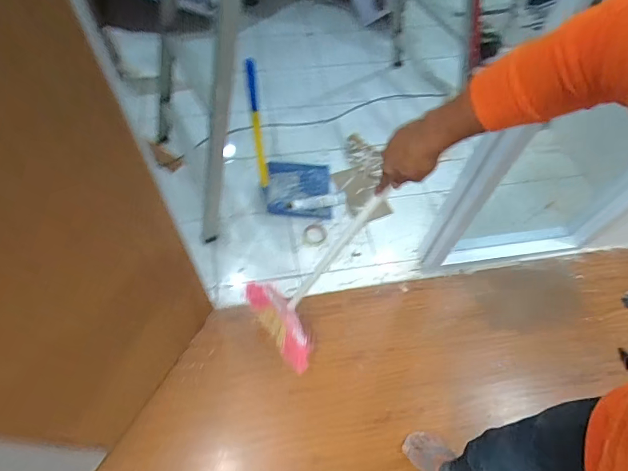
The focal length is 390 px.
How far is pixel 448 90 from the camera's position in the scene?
2.045m

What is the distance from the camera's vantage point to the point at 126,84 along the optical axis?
5.898 ft

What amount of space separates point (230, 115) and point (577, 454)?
156.9 centimetres

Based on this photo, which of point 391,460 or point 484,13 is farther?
point 484,13

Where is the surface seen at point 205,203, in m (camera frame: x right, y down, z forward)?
(-0.432, -0.128, 1.536)

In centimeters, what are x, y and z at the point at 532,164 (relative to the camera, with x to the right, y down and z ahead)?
(91.4, -29.6, 161.6)

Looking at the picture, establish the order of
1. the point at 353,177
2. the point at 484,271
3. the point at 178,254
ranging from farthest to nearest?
the point at 353,177, the point at 484,271, the point at 178,254

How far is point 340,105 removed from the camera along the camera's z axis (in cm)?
184.4

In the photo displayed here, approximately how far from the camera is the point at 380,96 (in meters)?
1.976

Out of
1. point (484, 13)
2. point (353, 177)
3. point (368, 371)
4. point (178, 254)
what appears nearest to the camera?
point (178, 254)

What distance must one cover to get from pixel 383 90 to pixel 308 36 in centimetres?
49.3

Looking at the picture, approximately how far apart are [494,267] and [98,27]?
6.502ft

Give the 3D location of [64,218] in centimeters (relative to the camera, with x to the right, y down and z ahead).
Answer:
(-51.6, -3.6, 79.8)

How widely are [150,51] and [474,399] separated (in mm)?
1859

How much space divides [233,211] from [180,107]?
56.4 centimetres

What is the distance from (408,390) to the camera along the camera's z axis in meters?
1.245

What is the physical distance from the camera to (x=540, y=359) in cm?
131.7

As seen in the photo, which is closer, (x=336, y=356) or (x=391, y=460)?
(x=391, y=460)

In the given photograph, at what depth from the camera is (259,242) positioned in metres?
1.509

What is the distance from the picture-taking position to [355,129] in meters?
1.905

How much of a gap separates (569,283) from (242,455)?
1.297 metres

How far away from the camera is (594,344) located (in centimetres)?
134.7
